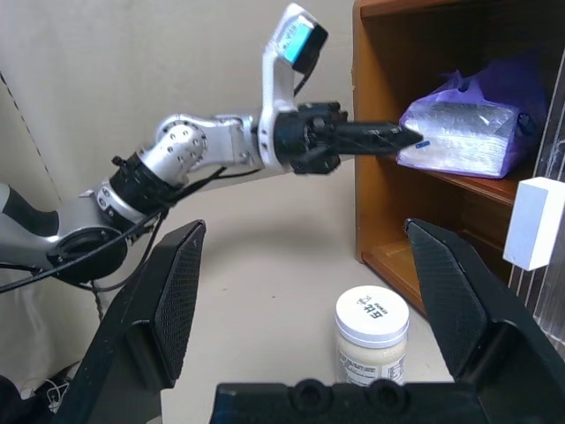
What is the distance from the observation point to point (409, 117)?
315 mm

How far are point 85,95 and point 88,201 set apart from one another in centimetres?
58.7

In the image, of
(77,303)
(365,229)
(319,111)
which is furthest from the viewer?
(77,303)

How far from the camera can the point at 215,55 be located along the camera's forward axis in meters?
0.851

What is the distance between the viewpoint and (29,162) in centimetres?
81.4

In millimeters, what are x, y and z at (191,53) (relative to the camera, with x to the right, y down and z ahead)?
(-210, -381, 834)

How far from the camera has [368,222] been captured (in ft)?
1.315

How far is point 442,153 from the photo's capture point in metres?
0.295

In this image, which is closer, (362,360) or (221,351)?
(362,360)

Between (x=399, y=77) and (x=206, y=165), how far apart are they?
0.705ft

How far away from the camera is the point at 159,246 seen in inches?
3.48

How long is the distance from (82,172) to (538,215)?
36.73 inches

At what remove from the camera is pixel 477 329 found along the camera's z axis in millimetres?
70

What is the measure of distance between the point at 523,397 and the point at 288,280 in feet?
1.188

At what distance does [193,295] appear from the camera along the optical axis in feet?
0.314

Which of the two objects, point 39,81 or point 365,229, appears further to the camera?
point 39,81

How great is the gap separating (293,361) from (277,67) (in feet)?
0.865

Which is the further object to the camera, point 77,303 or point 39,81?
point 77,303

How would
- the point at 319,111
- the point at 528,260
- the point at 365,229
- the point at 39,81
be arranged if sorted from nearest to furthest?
the point at 528,260 < the point at 319,111 < the point at 365,229 < the point at 39,81

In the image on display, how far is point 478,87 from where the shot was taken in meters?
0.282

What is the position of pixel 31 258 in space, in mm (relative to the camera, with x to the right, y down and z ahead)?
(-222, 43, 308)

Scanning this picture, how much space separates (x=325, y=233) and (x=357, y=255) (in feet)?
0.278

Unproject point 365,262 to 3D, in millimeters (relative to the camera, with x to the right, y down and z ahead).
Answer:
(108, 64, 425)
